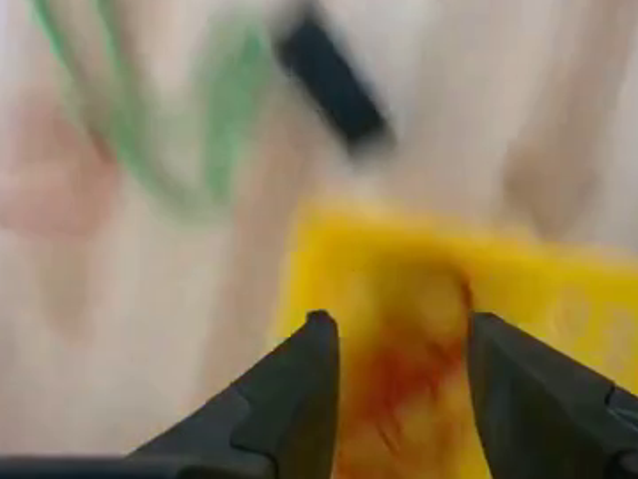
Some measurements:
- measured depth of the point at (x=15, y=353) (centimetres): 22
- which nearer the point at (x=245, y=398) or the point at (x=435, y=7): point at (x=245, y=398)
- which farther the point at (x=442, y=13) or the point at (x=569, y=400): point at (x=442, y=13)
